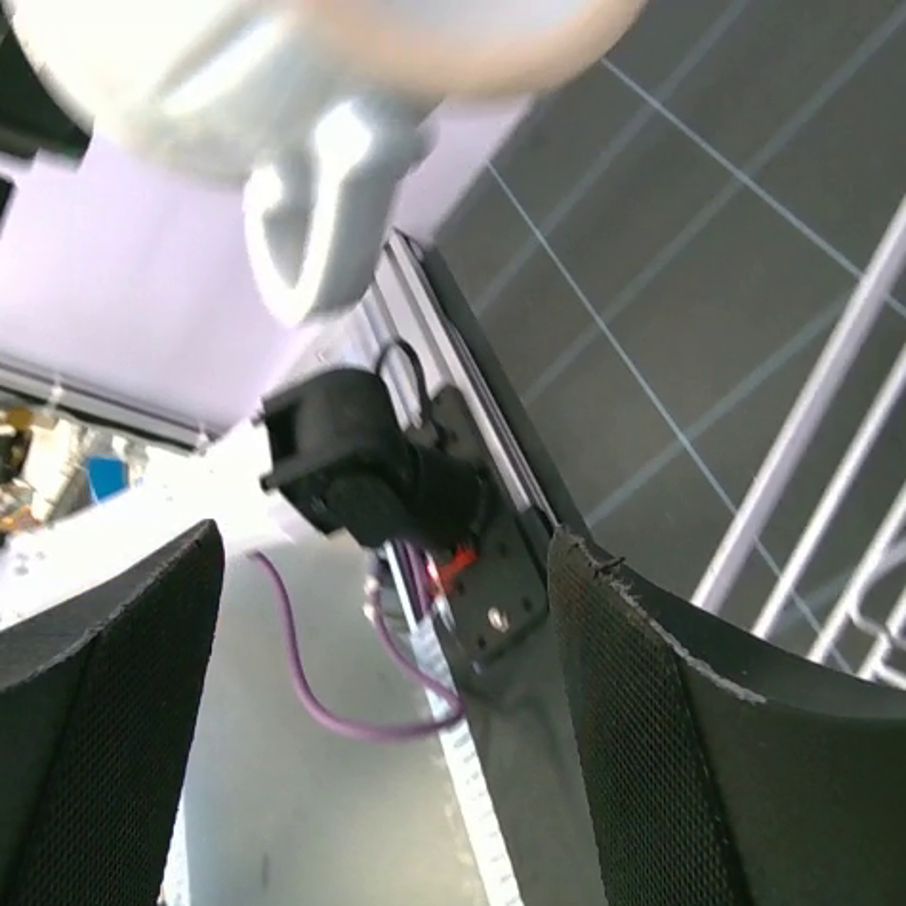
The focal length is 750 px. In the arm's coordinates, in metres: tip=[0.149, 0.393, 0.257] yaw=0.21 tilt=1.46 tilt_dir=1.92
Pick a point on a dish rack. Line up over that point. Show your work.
Dish rack: at (905, 658)
Spot straight below the gripper: (875, 705)
Error right in the image ≈ 0.015 m
Error up in the image ≈ 0.015 m
Image right, in the arm's axes = (cos(yaw), sin(yaw)) = (cos(0.21), sin(0.21)) = (0.978, 0.208)
Image up, in the arm's axes = (-sin(yaw), cos(yaw)) = (-0.208, 0.978)
Move = error right × image right + error up × image up = 0.015 × (0.978, 0.208) + 0.015 × (-0.208, 0.978) = (0.012, 0.018) m
Goal = tip + move = (0.149, 0.393) + (0.012, 0.018) = (0.161, 0.411) m
Distance to move = √(0.012² + 0.018²) = 0.022 m
Already lined up (within 0.02 m)? 0.022 ≥ 0.02, so no
